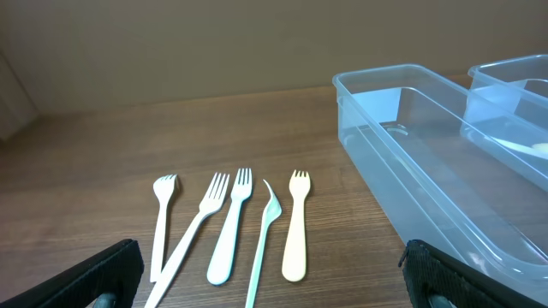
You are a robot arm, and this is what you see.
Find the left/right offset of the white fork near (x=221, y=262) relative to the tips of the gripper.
52 millimeters to the left
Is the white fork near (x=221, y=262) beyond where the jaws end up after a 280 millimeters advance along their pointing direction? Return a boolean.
false
